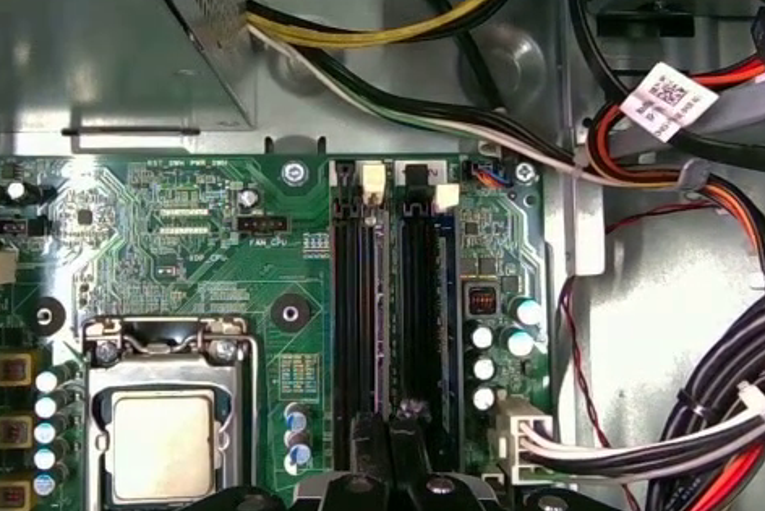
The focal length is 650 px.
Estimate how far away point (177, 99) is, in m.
0.163
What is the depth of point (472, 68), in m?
0.216
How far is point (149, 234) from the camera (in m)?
0.199
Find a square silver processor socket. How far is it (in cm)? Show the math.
Position in the image: (159, 459)
Edges: (159, 390), (161, 502)
Apparent size = sqrt((161 - 159)**2 + (502 - 390)**2) = 112 px
Actual size ~ 3.3 cm
Distance = focal length * actual size / apparent size = 650 * 3.3 / 112 = 19.2 cm
